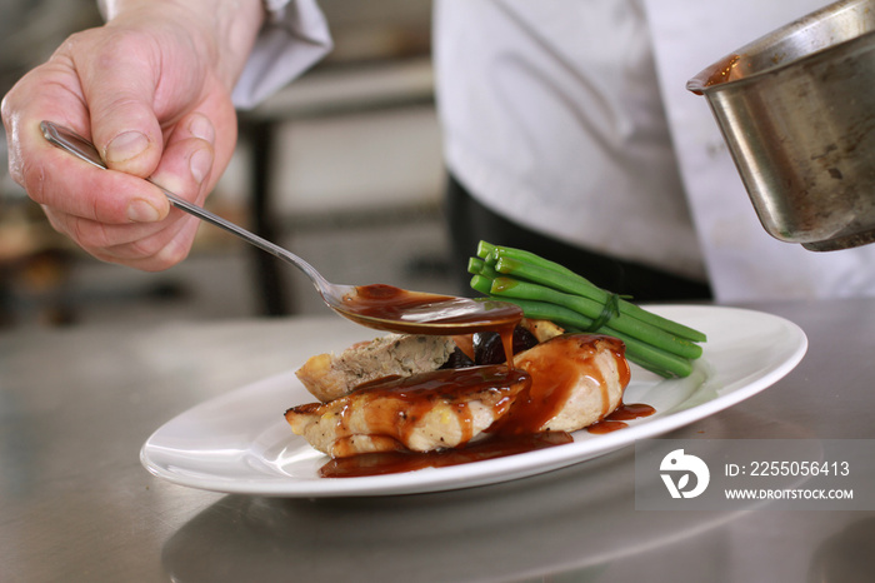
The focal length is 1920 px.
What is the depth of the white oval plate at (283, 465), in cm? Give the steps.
Opposite edges: (147, 469), (806, 347)
Real size ≈ 25.8 cm
Size in the image = √((806 − 147)² + (469 − 347)²) = 670 px
Depth = focal length × real size / size in the image = 1920 × 25.8 / 670 = 73.9 cm
